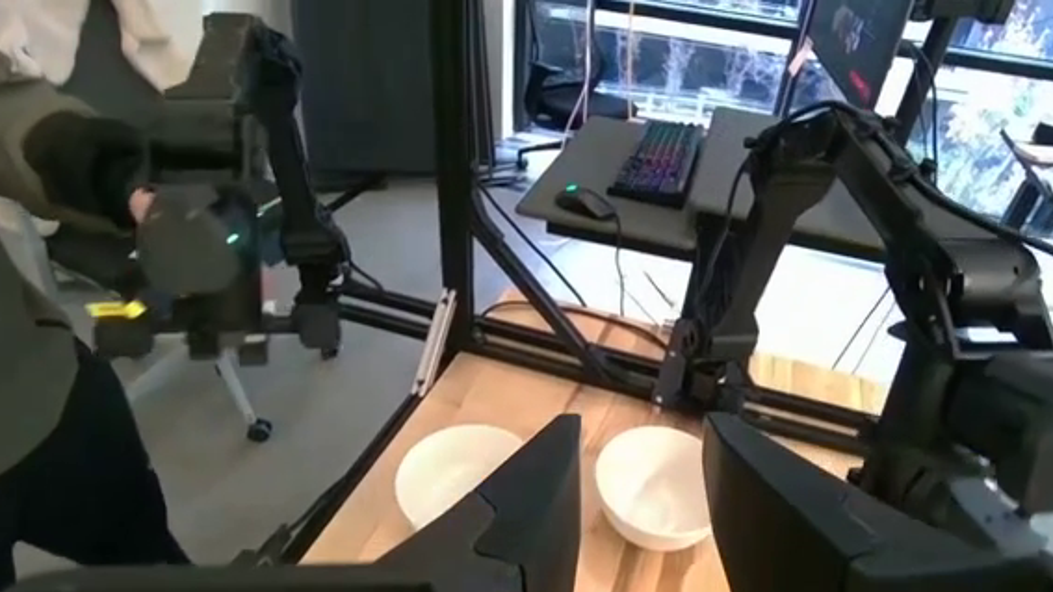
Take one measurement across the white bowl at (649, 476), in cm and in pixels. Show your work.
Real size ≈ 14.7 cm
Edges: (644, 426), (659, 550)
Size in the image = sqrt((659 - 644)^2 + (550 - 426)^2) = 125 px
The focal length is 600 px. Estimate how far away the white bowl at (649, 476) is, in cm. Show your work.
Depth = focal length * real size / size in the image = 600 * 14.7 / 125 = 70.6 cm
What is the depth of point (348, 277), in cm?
100.1
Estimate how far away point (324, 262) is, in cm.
93.2
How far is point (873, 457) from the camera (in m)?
0.45
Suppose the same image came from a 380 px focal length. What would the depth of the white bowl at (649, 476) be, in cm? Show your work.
Depth = focal length * real size / size in the image = 380 * 14.7 / 125 = 44.7 cm
